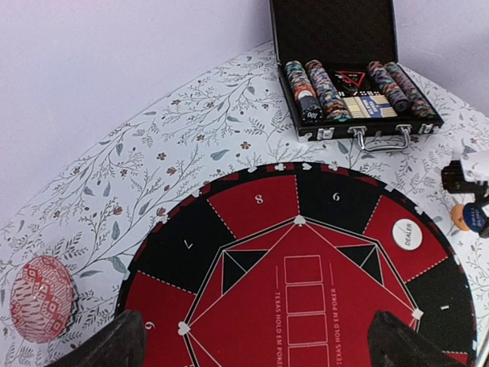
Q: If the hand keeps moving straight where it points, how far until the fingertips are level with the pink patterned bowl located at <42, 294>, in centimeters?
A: 13.4 cm or so.
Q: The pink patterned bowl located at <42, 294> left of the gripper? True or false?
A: true
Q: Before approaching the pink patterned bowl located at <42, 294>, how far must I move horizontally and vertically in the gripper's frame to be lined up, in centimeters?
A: Move 30.3 cm to the left and 17.1 cm down.
